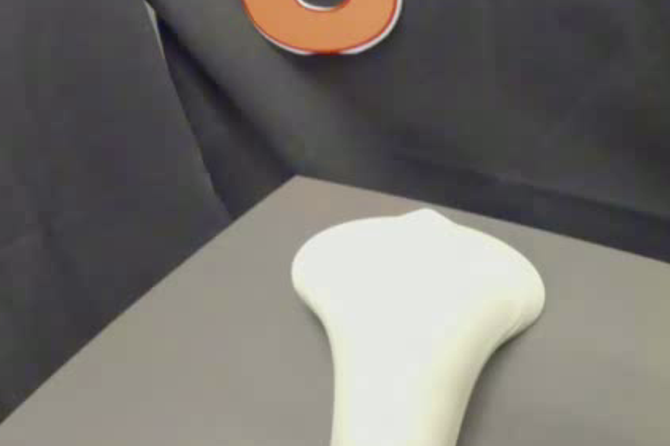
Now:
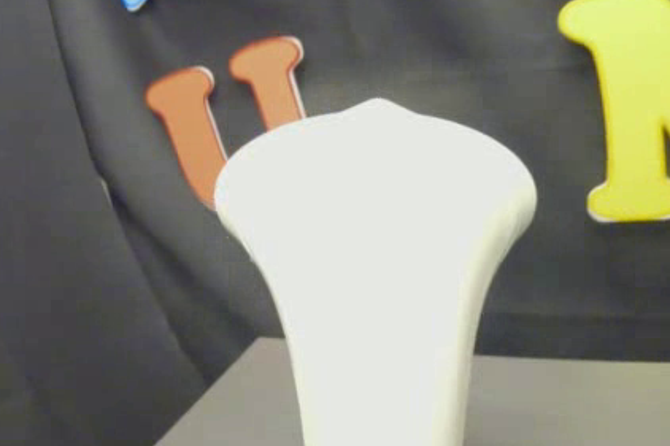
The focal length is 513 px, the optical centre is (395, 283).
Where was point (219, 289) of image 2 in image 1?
[263, 125]
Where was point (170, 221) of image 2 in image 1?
[220, 49]
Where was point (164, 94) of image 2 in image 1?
out of view
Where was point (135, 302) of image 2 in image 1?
[172, 146]
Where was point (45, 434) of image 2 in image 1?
[48, 289]
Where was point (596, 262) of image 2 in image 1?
out of view
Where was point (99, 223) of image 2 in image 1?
[140, 56]
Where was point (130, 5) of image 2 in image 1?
out of view
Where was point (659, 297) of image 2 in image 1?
out of view
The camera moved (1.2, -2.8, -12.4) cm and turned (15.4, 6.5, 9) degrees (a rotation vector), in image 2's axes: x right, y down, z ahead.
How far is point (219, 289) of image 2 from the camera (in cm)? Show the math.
In image 1: (263, 125)
Lens distortion: too large to triangulate
Estimated depth ≈ 82.6 cm
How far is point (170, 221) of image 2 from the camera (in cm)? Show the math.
In image 1: (220, 49)
Lens distortion: too large to triangulate
Estimated depth ≈ 78.3 cm
